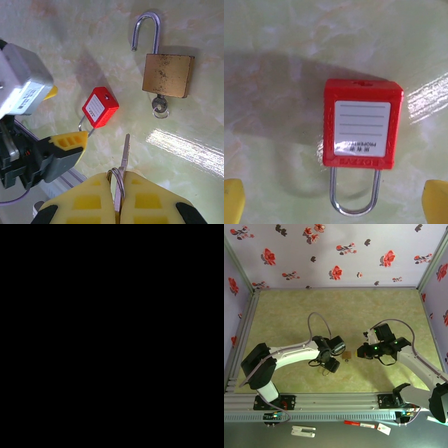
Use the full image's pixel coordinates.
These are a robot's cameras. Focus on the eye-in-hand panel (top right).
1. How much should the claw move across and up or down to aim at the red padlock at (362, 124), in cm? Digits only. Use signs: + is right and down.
[1.4, -1.2]
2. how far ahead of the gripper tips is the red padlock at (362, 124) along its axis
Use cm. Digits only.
2.4
